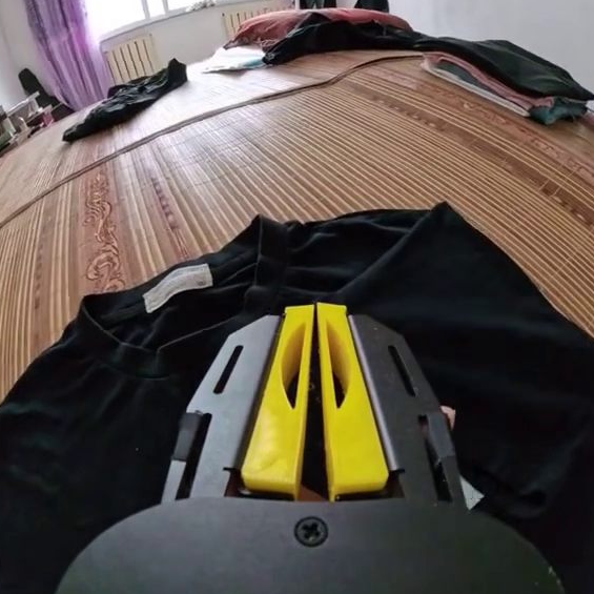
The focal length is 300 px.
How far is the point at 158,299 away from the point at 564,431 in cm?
41.8

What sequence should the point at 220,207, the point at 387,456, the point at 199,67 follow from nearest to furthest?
1. the point at 387,456
2. the point at 220,207
3. the point at 199,67

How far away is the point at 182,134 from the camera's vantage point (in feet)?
1.922

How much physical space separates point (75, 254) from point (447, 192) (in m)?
0.577

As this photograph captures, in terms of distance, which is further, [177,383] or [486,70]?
[486,70]

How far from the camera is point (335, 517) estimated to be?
0.047 m

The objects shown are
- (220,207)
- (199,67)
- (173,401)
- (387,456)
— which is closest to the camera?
(387,456)

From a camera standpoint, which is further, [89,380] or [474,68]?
[474,68]

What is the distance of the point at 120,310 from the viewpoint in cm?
31.0

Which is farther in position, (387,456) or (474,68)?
(474,68)

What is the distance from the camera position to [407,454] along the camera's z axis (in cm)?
6.4

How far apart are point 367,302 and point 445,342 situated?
3.32 inches

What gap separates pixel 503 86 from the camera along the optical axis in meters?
0.488

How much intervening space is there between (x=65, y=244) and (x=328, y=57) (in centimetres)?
94.7

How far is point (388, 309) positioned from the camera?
27.9 cm

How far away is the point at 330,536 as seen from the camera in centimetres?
4.4

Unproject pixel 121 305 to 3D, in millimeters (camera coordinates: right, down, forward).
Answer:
(-206, 8, 316)

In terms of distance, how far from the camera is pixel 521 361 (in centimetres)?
22.6

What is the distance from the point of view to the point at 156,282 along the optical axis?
0.327 m

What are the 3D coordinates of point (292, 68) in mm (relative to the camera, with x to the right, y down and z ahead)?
(-23, -755, 822)

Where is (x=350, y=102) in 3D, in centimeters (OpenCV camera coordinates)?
(12.0, -45.6, 60.6)

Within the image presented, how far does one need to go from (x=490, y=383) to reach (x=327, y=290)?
0.180m

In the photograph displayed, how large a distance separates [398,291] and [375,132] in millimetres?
383
